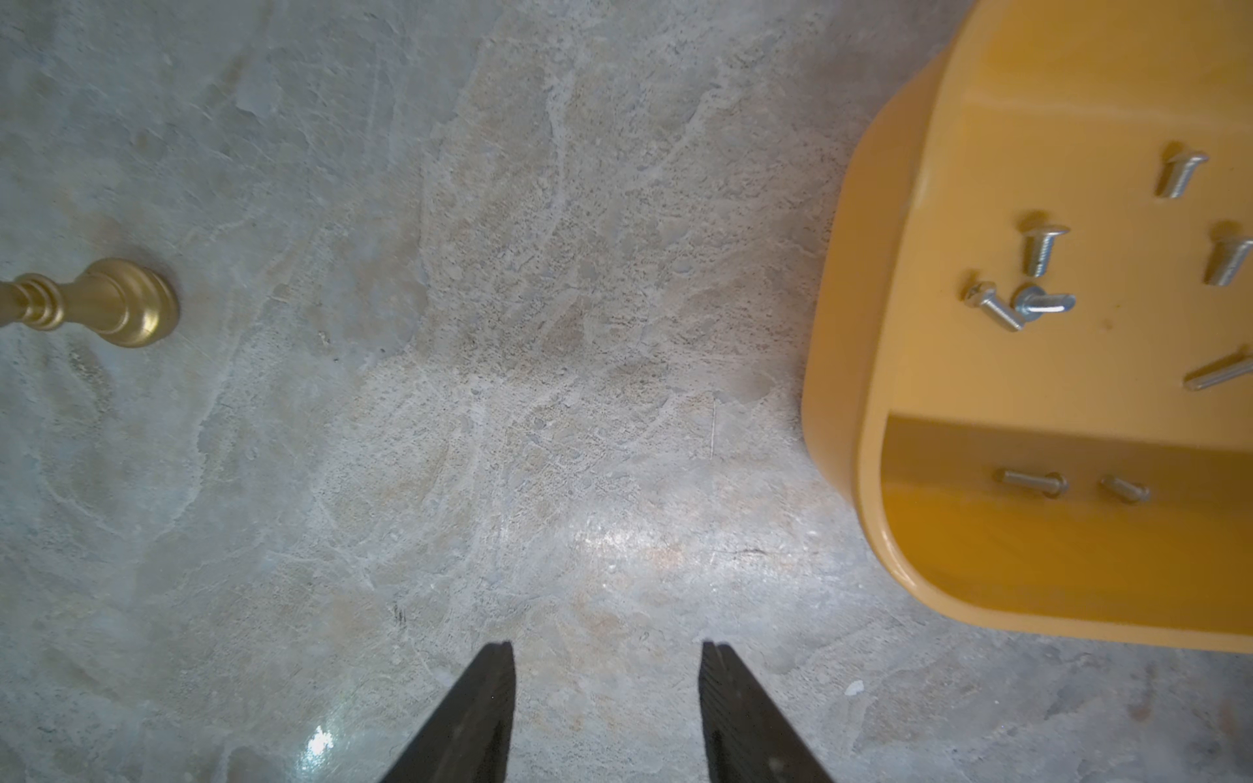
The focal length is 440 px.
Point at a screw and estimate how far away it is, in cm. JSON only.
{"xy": [981, 297], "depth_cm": 15.7}
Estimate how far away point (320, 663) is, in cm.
19.6
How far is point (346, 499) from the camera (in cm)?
18.0
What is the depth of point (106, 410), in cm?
17.2
